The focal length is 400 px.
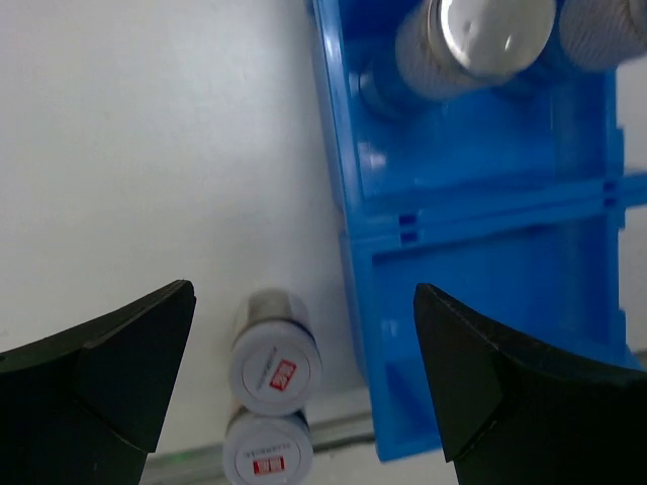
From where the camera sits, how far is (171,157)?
315 mm

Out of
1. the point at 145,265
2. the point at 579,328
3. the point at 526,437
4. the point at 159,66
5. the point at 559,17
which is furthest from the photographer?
the point at 579,328

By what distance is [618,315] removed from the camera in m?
0.333

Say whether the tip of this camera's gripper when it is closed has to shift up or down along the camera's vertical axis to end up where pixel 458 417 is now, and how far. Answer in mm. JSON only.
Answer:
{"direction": "down", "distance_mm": 28}

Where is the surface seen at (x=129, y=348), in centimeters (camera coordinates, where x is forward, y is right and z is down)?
(10.1, -4.8, 2.6)

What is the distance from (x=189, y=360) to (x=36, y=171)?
0.193m

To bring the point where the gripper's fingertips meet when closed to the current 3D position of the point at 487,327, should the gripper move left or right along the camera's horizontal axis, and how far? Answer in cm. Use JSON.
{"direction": "right", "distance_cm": 4.8}

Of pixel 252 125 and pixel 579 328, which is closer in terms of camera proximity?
pixel 252 125

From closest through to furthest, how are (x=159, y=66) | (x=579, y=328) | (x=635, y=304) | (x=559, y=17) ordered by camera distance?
(x=559, y=17)
(x=159, y=66)
(x=579, y=328)
(x=635, y=304)

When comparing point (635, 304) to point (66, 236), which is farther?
point (635, 304)

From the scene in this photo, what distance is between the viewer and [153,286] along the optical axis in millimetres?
329

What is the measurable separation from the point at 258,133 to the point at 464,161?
178 mm

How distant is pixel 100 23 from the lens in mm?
292

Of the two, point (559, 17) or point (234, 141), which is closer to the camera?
point (559, 17)

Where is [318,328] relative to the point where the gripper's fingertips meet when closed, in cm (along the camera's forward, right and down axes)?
(20.5, 0.8, 5.7)

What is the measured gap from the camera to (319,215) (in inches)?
13.34

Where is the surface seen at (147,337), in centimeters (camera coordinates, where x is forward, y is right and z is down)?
(11.1, -4.7, 2.6)

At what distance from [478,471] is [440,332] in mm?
38

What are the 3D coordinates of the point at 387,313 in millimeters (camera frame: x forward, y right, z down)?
(358, 65, 61)

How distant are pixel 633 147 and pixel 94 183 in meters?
0.477

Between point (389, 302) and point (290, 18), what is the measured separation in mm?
250

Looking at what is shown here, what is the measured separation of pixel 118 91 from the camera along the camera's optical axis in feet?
0.990

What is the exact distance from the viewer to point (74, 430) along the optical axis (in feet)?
0.259

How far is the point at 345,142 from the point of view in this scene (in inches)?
8.73

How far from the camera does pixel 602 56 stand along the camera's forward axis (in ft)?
0.772

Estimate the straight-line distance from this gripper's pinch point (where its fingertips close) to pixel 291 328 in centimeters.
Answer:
11.3

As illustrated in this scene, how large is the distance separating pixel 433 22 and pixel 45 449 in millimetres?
205
